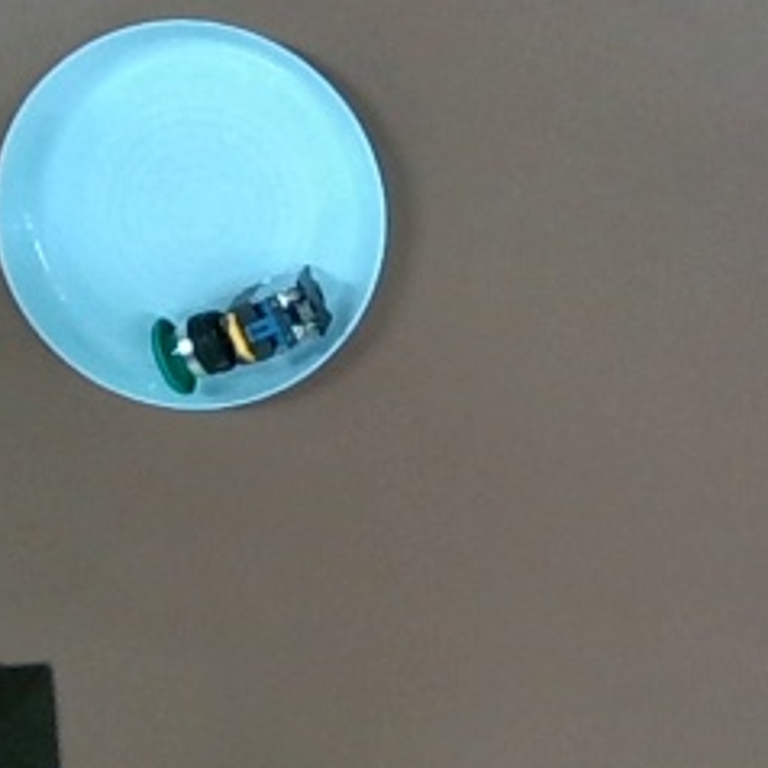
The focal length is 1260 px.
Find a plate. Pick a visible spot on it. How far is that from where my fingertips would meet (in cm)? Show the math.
Where the fingertips would meet: pixel (434, 683), depth ~ 16.4 cm
Plate: pixel (185, 166), depth ~ 59.6 cm
Ahead = object depth - fingertip depth = 59.6 - 16.4 = 43.2 cm
Right of the fingertips ~ -14.6 cm
Down from the fingertips ~ -8.3 cm
Straight-line distance = sqrt(ahead**2 + right**2 + down**2) = sqrt(43.2**2 + (-14.6)**2 + (-8.3)**2) = 46.3 cm
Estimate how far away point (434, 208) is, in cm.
60.0
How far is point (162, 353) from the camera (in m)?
0.58
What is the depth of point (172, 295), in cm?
60.5
